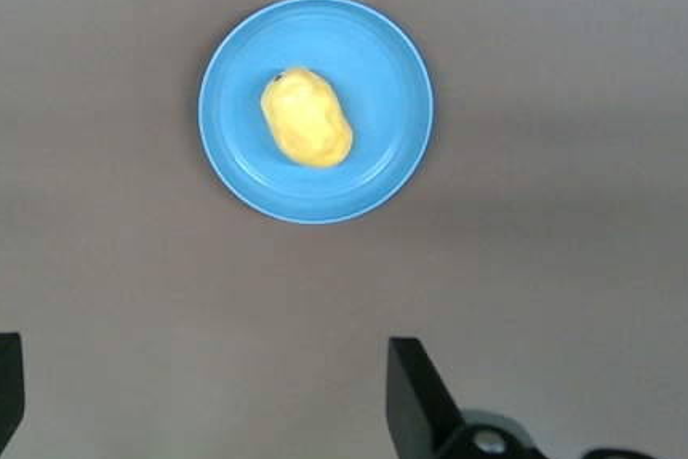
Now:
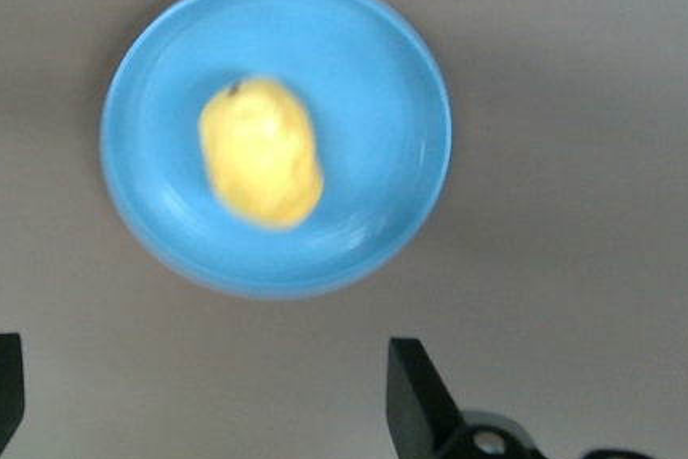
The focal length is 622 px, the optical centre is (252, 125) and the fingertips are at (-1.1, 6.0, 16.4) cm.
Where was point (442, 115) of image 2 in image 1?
[423, 77]
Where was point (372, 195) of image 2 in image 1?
[385, 143]
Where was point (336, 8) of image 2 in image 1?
[346, 19]
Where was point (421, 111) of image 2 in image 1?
[410, 80]
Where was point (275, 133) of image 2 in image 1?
[310, 95]
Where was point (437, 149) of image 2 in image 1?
[424, 98]
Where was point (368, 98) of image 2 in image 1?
[373, 77]
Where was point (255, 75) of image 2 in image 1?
[292, 67]
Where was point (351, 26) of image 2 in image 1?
[357, 30]
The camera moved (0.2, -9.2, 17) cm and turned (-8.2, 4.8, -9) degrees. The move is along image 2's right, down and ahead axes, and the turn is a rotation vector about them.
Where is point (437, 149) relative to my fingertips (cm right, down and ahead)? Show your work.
Same point in image 1: (424, 98)
Lens distortion: small
With the camera's turn undone = (424, 98) rotated by (8.2, -4.8, 9) degrees = (380, 33)
Parallax in y = 33 - 149 = -116 px
Pixels from centre = 33 - 125 = -92 px
Depth = (focal length · move down - pixels from centre · move ahead) / parallax = (622 · (-9.2) - (-92) · 17) / (-116) = (-5722.4 - (-1564)) / (-116) = -4158.4 / (-116) = 35.8 cm
Right of the camera = (x - centre x) · depth / focal length = (437 - 252) · 35.8 / 622 = 10.6 cm
Down from the camera = (y - centre y) · depth / focal length = (149 - 125) · 35.8 / 622 = 1.4 cm
Offset = (right, down, depth) - fingertips = (10.6, 1.4, 35.8) - (-1.1, 6.0, 16.4) = (11.7, -4.6, 19.4) cm
Between the fingers? no
